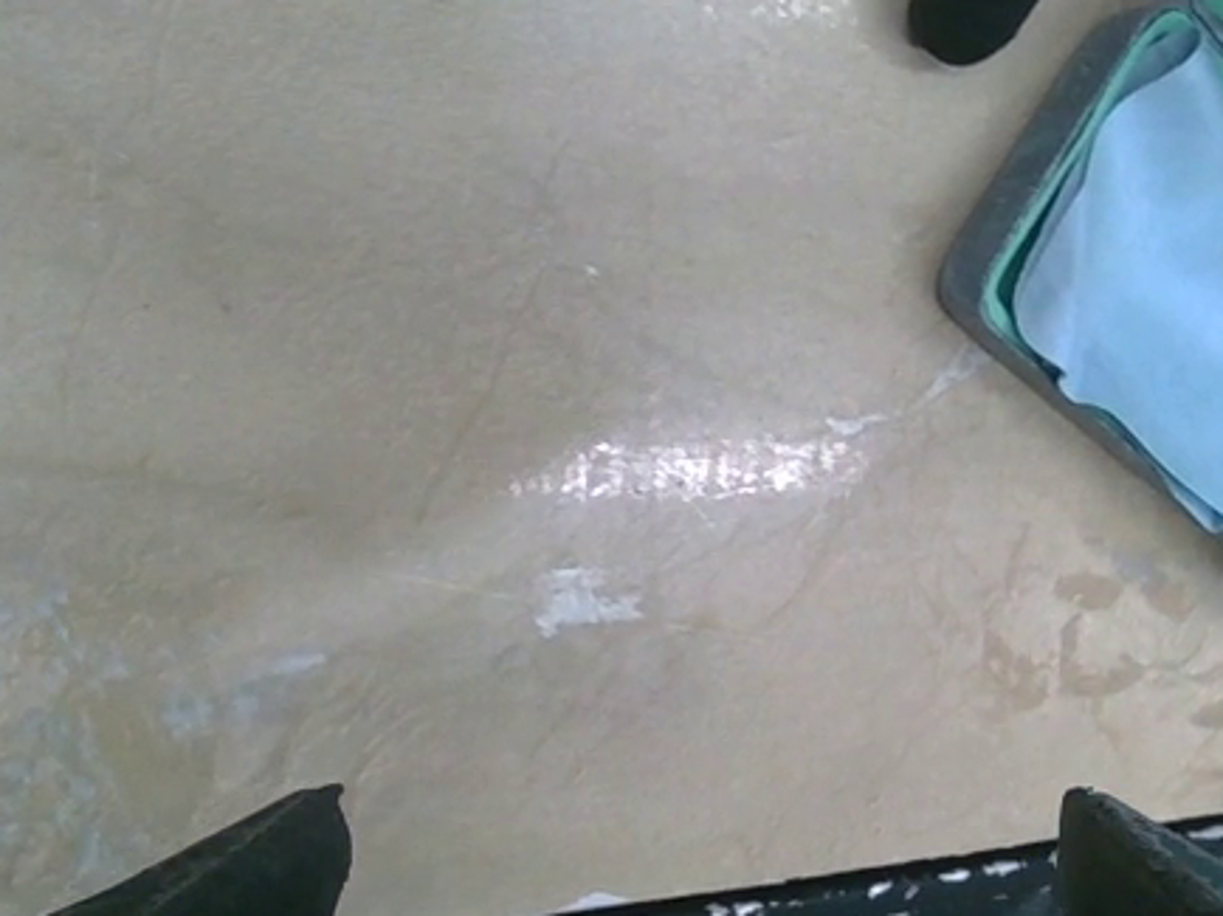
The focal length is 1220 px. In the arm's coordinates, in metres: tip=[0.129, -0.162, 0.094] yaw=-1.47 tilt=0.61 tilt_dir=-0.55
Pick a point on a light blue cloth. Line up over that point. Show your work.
Light blue cloth: pixel (1182, 308)
Where the gripper would land: (533, 585)
Gap right in the image ≈ 0.131 m
Gap up in the image ≈ 0.047 m
Image right, in the arm's axes = (cos(yaw), sin(yaw)) = (cos(-1.47), sin(-1.47)) = (0.101, -0.995)
Image up, in the arm's axes = (-sin(yaw), cos(yaw)) = (0.995, 0.101)
Move = gap right · image right + gap up · image up = 0.131 · (0.101, -0.995) + 0.047 · (0.995, 0.101) = (0.060, -0.126) m
New position = tip + move = (0.129, -0.162) + (0.060, -0.126) = (0.189, -0.288) m
Distance to move = √(0.060² + (-0.126)²) = 0.140 m
Lined up before the move (within 0.02 m)? 0.140 ≥ 0.02, so no
